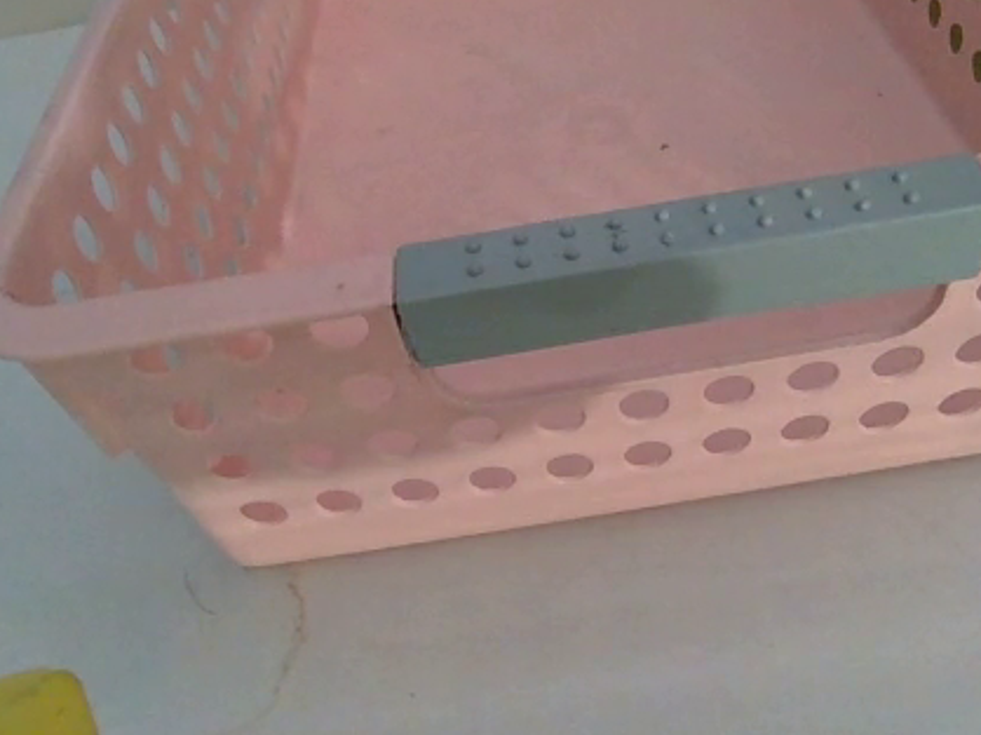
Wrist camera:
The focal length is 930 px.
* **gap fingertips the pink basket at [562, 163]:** 8 in
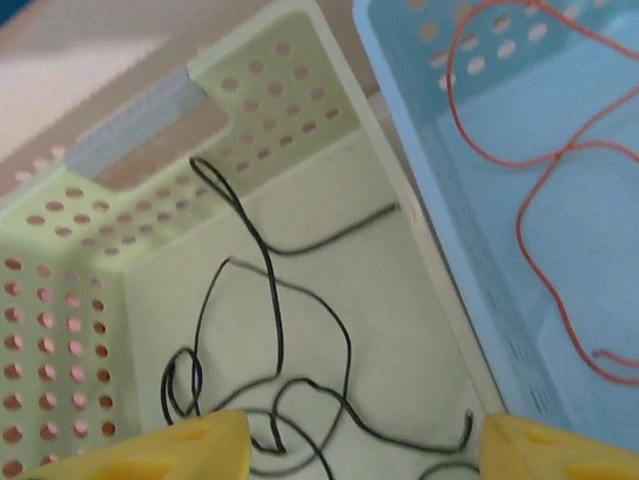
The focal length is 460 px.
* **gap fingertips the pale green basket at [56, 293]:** 9 in
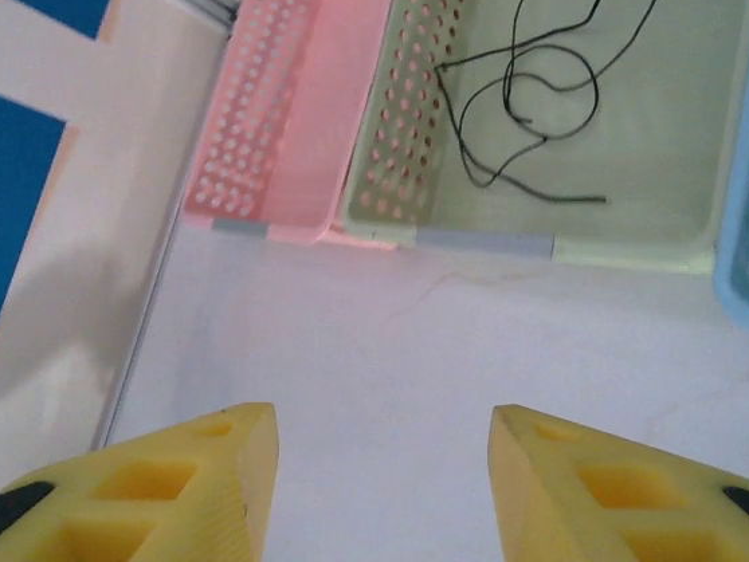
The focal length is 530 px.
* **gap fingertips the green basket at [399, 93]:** 12 in
